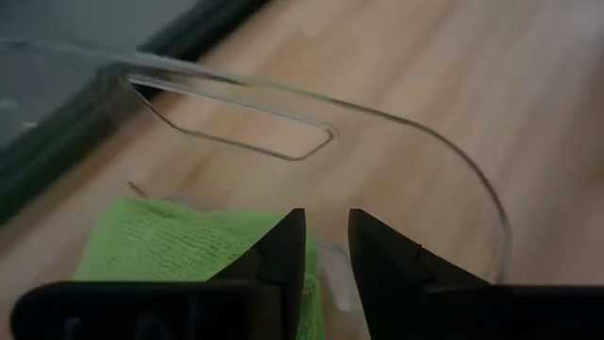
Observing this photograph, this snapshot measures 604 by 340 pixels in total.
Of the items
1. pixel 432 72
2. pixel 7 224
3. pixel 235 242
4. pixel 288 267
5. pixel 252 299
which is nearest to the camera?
pixel 252 299

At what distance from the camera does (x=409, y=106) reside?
21.3 cm

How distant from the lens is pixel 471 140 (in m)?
0.201

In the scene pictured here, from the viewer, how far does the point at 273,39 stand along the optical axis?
0.241 metres

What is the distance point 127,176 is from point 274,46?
5.54 inches

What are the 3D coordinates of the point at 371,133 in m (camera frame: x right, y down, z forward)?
(0.044, -0.026, 0.203)

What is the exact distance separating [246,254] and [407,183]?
14.1 cm

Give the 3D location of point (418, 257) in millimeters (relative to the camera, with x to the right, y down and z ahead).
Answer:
(26, 19, 69)

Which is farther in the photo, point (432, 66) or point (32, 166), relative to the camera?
point (432, 66)

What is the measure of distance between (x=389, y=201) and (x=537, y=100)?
0.139 m

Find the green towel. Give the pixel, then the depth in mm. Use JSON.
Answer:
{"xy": [179, 246], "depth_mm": 142}

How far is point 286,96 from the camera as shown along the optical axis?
215mm

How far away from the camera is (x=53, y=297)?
33 millimetres

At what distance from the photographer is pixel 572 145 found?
20.0 centimetres

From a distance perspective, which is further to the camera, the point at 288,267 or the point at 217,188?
the point at 217,188

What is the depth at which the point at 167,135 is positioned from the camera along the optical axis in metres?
0.201

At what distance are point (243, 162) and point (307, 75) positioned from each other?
0.084m

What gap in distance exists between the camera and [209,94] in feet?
0.708
